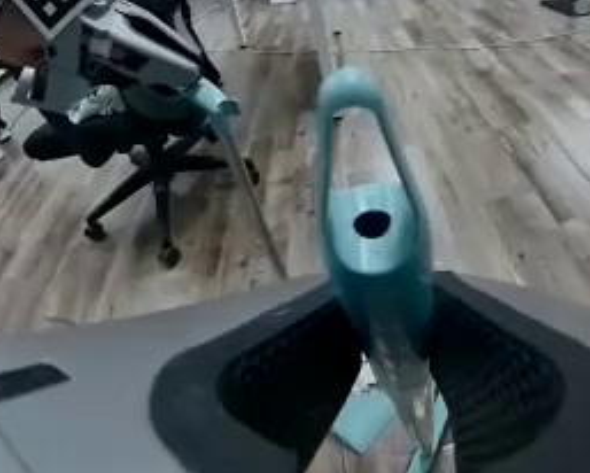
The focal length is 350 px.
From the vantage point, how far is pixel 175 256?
1.179 m

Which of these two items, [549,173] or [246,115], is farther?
[246,115]

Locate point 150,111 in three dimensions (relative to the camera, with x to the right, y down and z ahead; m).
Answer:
(-0.390, -0.298, 0.885)

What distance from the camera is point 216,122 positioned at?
358mm

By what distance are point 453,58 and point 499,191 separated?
1008 mm

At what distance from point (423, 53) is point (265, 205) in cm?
125.6

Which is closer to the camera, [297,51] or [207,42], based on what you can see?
[297,51]

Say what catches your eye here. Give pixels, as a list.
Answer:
- teal broom handle (366, 221)

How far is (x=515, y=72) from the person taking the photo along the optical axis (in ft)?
4.328

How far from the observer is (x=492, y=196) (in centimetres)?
97.5

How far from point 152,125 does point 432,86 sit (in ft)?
3.975

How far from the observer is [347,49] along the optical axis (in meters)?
1.913

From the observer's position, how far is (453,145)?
1155 mm

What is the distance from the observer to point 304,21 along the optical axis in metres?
2.453

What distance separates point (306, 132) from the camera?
4.800ft

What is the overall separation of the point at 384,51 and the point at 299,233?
1319 millimetres

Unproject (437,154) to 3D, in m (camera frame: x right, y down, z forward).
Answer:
(0.503, -0.274, 1.154)

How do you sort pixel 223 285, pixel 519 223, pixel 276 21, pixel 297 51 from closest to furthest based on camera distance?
pixel 519 223, pixel 223 285, pixel 297 51, pixel 276 21
